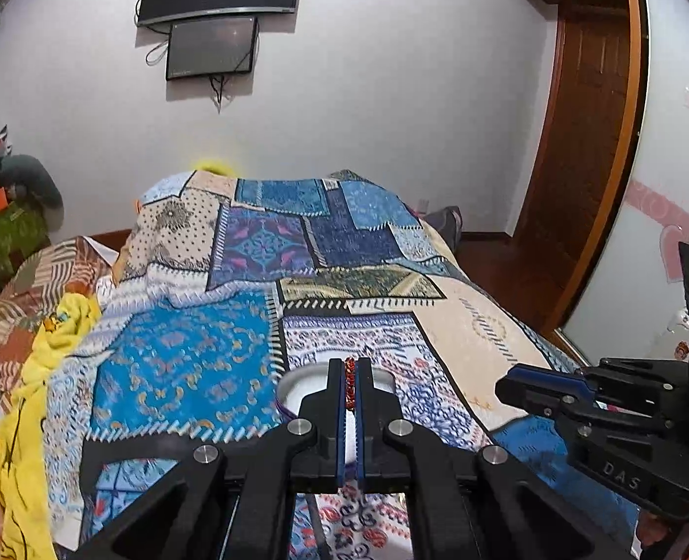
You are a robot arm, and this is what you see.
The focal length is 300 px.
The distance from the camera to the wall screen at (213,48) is 37 inches.
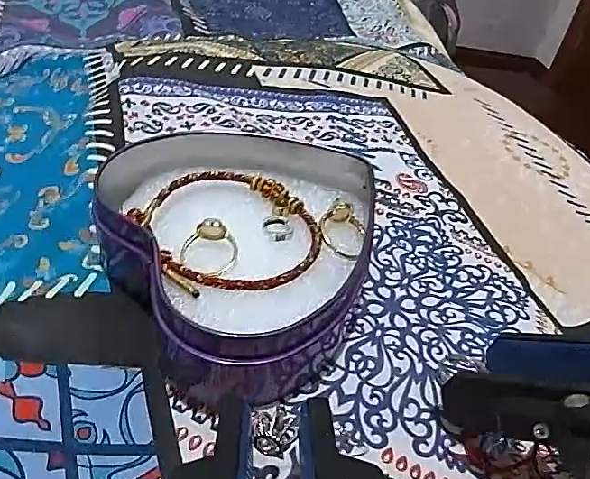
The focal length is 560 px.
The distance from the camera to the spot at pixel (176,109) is 11 inches.
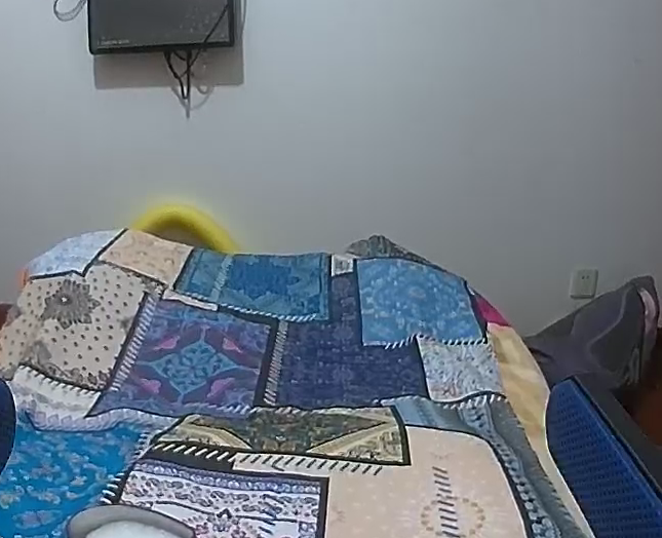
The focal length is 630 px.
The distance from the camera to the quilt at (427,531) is 19 inches.
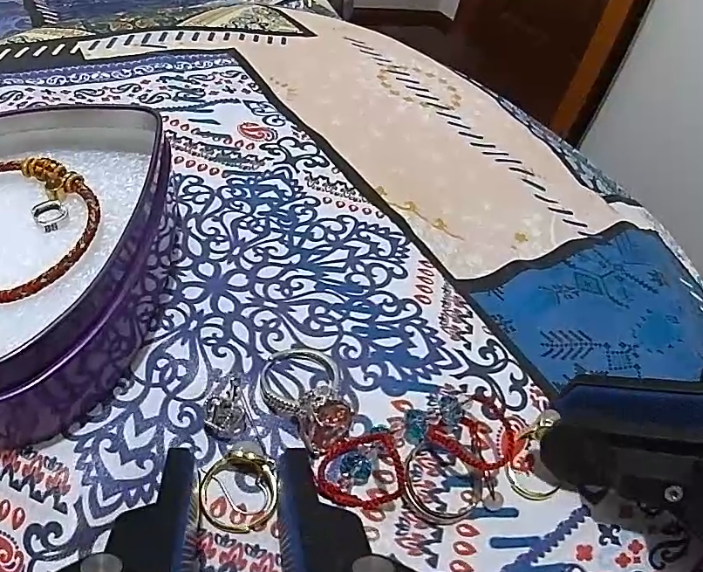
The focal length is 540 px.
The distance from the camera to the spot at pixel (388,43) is 15 inches.
